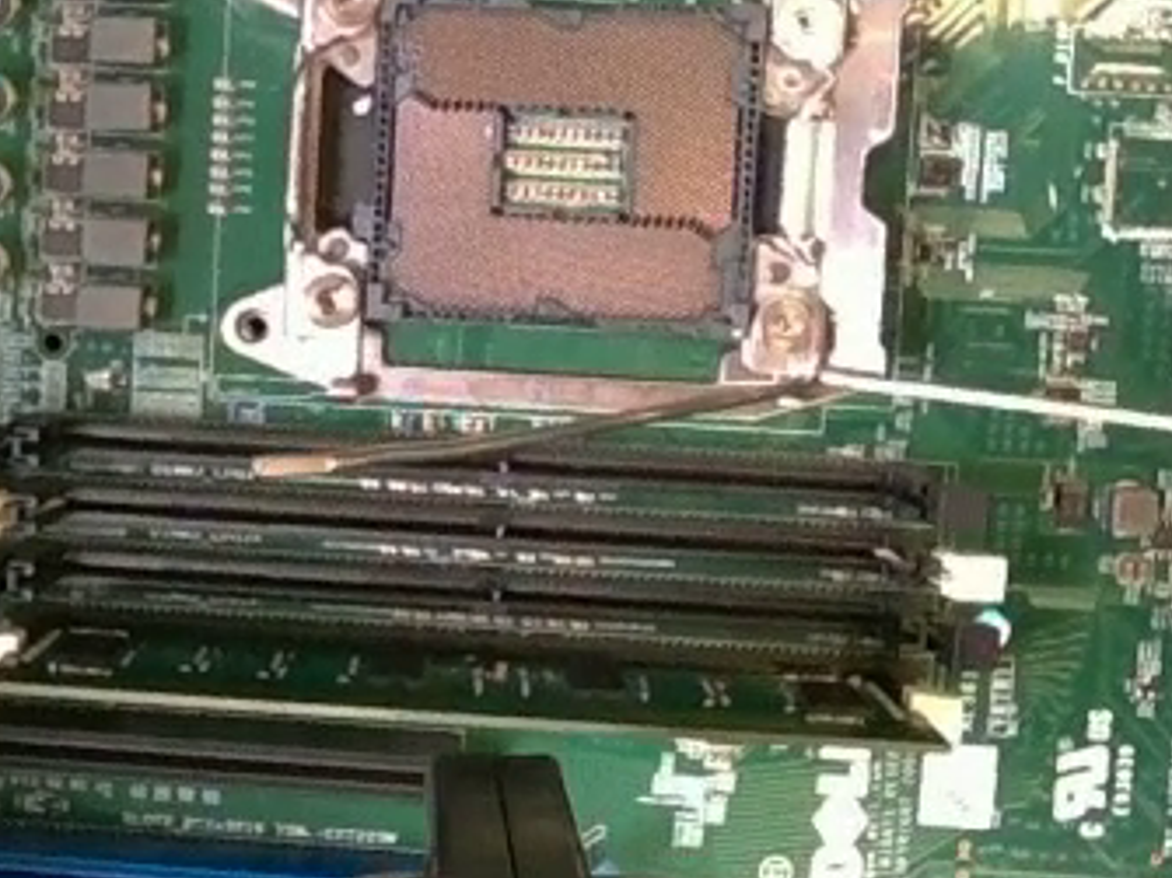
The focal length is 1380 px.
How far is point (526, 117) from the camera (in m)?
0.215
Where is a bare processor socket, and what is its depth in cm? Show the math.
Pixel: (551, 152)
Edges: (387, 152), (754, 167)
Size in the image = sqrt((754 - 387)^2 + (167 - 152)^2) = 367 px
True size ≈ 5.7 cm
Depth = focal length * true size / size in the image = 1380 * 5.7 / 367 = 21.4 cm
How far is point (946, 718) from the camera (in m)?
0.196
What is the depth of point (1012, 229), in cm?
21.3
